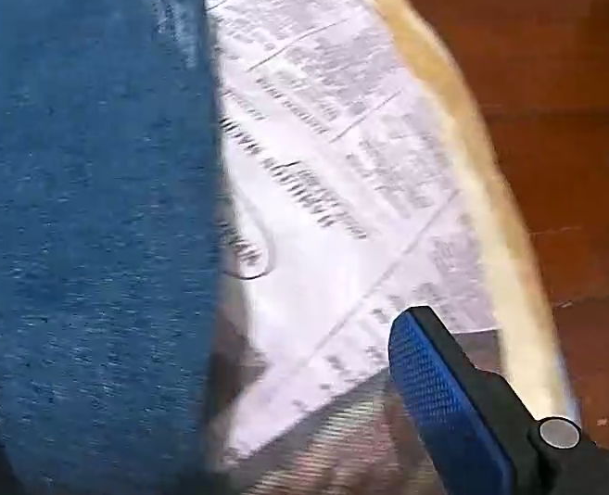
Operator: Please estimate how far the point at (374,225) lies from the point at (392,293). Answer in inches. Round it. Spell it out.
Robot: one inch
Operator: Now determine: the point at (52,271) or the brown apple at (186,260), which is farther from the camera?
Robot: not in frame
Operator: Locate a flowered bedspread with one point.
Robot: flowered bedspread not found
